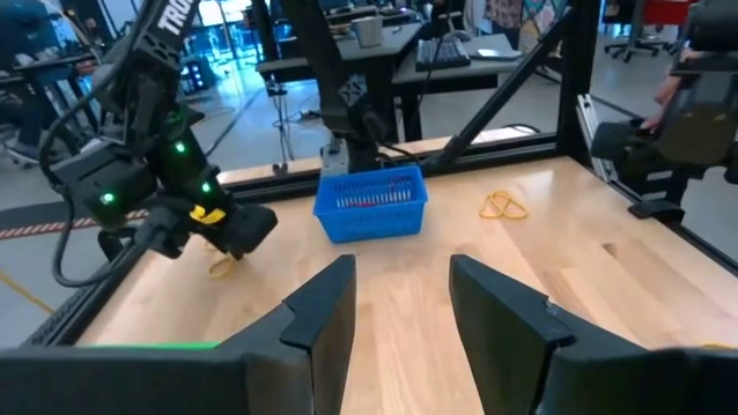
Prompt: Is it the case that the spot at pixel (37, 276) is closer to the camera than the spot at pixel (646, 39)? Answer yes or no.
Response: yes

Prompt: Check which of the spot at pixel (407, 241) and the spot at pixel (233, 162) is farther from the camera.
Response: the spot at pixel (233, 162)

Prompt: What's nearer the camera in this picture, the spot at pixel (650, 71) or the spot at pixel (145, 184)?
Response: the spot at pixel (145, 184)

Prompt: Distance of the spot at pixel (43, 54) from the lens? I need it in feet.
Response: 12.2 ft

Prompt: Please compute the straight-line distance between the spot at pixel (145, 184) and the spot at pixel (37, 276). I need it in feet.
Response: 8.7 ft

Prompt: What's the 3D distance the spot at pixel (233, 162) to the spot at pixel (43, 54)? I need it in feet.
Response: 7.6 ft

